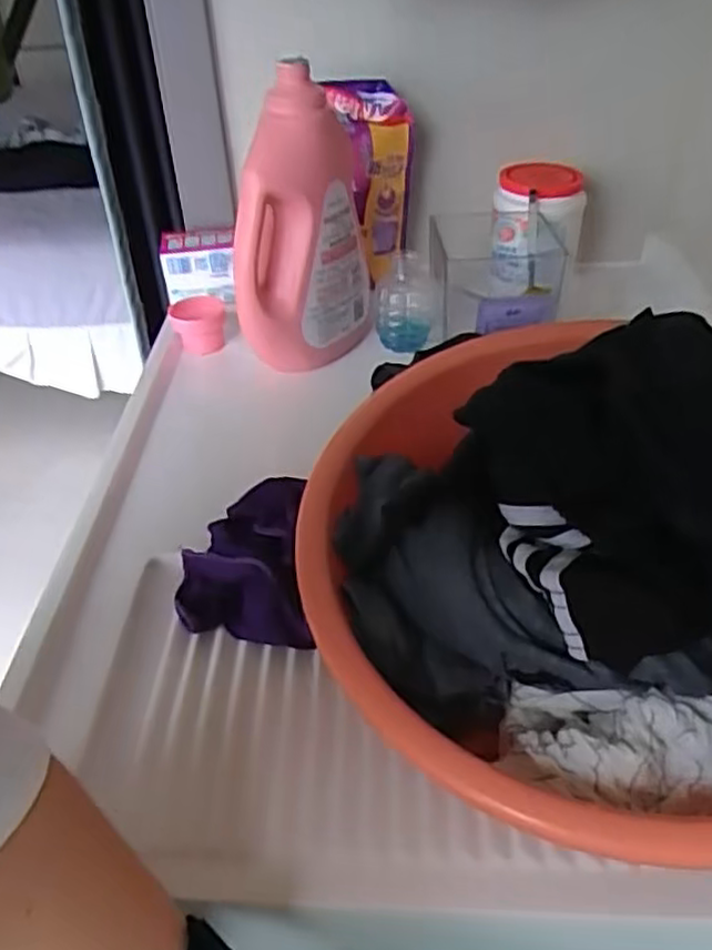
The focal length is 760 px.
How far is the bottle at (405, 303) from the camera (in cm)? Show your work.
Opposite edges: (406, 252), (406, 354)
True size ≈ 10.4 cm
Apparent size = 354 - 252 = 102 px
Distance from the camera = focal length * true size / apparent size = 760 * 10.4 / 102 = 77.5 cm
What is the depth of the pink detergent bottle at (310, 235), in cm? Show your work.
Opposite edges: (278, 61), (312, 371)
True size ≈ 29.6 cm
Apparent size = sqrt((312 - 278)^2 + (371 - 61)^2) = 312 px
Distance from the camera = focal length * true size / apparent size = 760 * 29.6 / 312 = 72.1 cm
